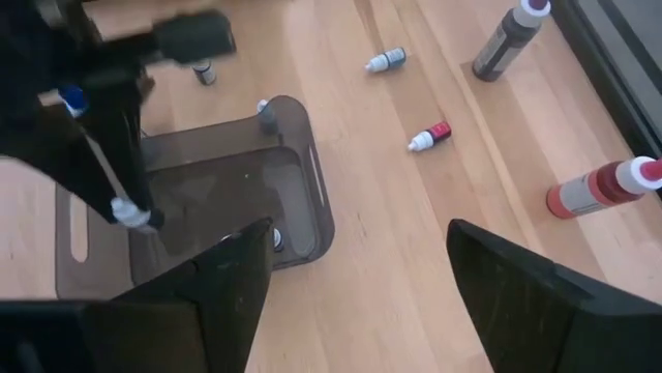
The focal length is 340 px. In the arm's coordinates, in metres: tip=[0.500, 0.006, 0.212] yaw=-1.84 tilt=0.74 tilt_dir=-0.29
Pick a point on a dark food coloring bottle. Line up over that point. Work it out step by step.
Dark food coloring bottle: at (518, 27)
Where the gripper would land: (338, 292)
Gap right in the picture ~ 0.171 m
Gap up in the picture ~ 0.234 m
Picture right, in the arm's axes = (cos(yaw), sin(yaw)) = (cos(-1.84), sin(-1.84)) = (-0.266, -0.964)
Picture up, in the arm's axes = (-sin(yaw), cos(yaw)) = (0.964, -0.266)
Move = gap right * picture right + gap up * picture up = 0.171 * (-0.266, -0.964) + 0.234 * (0.964, -0.266) = (0.180, -0.227) m
New position = tip + move = (0.500, 0.006) + (0.180, -0.227) = (0.680, -0.221) m
Length of the move = sqrt(0.180**2 + (-0.227)**2) = 0.290 m
Lined up before moving (within 0.02 m)? 0.290 >= 0.02, so no
